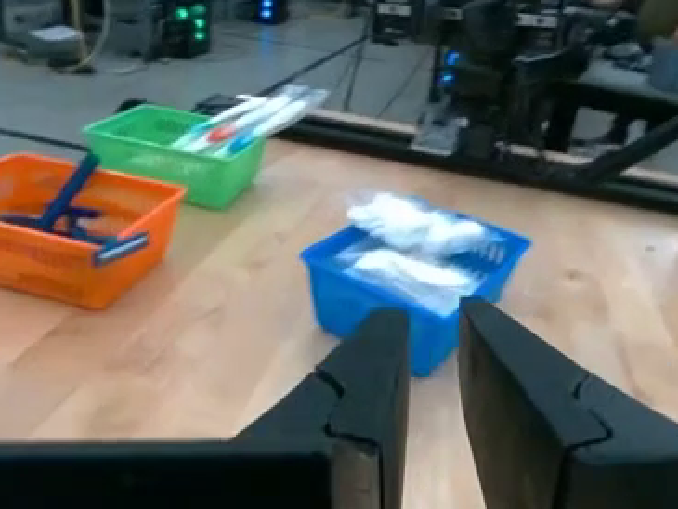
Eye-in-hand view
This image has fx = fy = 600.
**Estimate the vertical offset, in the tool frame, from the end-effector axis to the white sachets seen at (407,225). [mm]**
Shift 91 mm down.

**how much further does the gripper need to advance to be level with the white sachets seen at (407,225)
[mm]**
Estimated 280 mm.

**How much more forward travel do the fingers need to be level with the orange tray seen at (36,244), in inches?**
That'd be 9.7 in.

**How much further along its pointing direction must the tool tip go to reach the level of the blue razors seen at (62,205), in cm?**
Estimated 32.1 cm.

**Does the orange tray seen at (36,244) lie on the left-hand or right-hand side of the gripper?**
Easy: left.

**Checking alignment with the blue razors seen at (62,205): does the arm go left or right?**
Pretty sure it's left.

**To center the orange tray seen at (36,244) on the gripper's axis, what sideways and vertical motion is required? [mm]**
The in-plane displacement from the gripper axis to the orange tray seen at (36,244) amounts to 223 mm left and 91 mm down.

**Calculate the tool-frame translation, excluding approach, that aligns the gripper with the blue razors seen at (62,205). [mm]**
The gripper should go 243 mm left and 91 mm down.

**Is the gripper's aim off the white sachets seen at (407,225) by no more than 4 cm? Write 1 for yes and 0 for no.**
0

